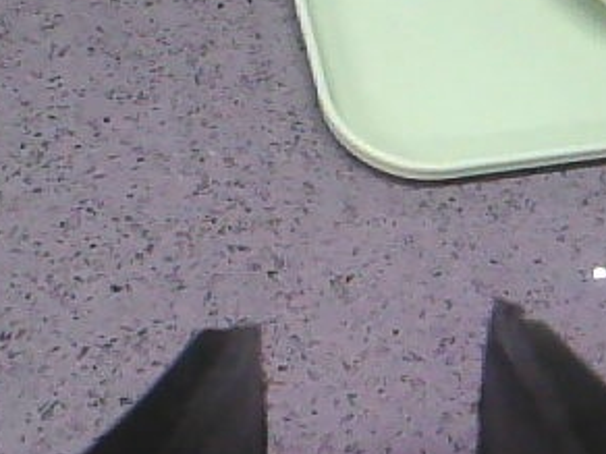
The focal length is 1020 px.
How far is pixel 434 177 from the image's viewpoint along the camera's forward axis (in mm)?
312

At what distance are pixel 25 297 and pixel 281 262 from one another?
0.237ft

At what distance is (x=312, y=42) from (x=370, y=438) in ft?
0.425

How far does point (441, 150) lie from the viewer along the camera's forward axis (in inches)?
12.79

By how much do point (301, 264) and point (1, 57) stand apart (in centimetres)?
12.4

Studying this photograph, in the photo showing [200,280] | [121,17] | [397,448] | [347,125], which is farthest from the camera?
[121,17]

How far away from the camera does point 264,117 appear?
0.332 meters

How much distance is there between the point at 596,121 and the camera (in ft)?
1.096

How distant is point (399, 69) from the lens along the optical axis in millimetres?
343

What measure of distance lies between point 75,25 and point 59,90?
0.092 feet

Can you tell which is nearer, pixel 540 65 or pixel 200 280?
pixel 200 280

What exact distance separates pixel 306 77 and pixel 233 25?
33 mm

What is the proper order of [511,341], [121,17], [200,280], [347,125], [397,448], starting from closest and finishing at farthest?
[511,341]
[397,448]
[200,280]
[347,125]
[121,17]

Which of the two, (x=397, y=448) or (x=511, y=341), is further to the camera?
(x=397, y=448)

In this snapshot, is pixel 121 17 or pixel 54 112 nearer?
pixel 54 112

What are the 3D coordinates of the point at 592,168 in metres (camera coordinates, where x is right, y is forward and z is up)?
(0.095, 0.329, 0.019)

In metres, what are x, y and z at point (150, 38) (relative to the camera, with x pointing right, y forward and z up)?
(-0.052, 0.347, 0.064)

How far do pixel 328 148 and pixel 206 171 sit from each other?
0.131 ft

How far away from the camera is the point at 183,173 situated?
319mm

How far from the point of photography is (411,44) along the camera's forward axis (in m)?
0.350

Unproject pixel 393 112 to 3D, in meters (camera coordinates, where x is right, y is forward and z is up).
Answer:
(0.030, 0.333, 0.038)

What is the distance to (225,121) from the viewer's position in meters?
0.330

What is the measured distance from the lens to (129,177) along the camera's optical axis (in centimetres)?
31.7
